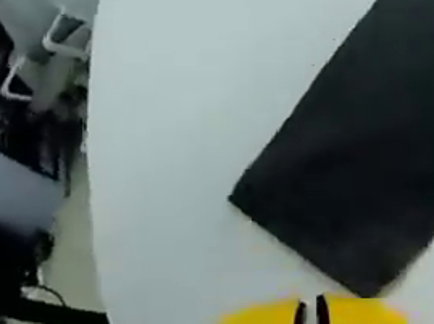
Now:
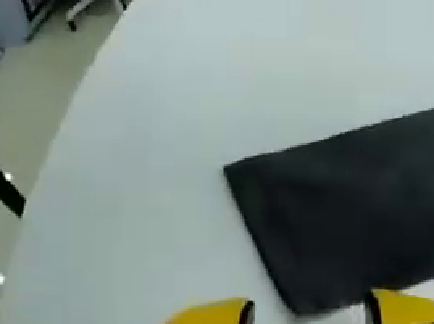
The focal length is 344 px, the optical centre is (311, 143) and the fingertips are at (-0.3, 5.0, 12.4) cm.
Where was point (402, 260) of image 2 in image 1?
out of view
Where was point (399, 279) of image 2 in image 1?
out of view
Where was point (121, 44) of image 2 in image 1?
[102, 152]
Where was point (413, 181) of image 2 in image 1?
[411, 79]
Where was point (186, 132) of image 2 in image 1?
[187, 187]
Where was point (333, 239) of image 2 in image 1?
[364, 197]
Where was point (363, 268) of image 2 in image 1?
[412, 206]
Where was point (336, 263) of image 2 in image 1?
[382, 220]
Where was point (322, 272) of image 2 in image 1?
[371, 239]
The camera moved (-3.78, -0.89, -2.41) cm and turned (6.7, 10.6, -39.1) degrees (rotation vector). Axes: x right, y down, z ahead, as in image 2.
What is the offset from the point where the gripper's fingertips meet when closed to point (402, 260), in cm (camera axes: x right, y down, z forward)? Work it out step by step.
Match in image 1: out of view, so can't triangulate
Estimated depth ≈ 16.2 cm
Right of the camera ≈ 4.6 cm
Down from the camera ≈ 5.9 cm
Offset = (right, down, depth) - fingertips = (4.6, 5.9, 16.2) - (-0.3, 5.0, 12.4) = (4.9, 0.9, 3.8) cm
Would the fingertips close on that exact spot? no
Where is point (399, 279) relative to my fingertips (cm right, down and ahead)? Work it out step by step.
Match in image 1: out of view, so can't triangulate
Estimated depth ≈ 15.5 cm
Right of the camera ≈ 4.3 cm
Down from the camera ≈ 6.7 cm
Offset = (right, down, depth) - fingertips = (4.3, 6.7, 15.5) - (-0.3, 5.0, 12.4) = (4.6, 1.7, 3.1) cm
Would the fingertips close on that exact spot? no
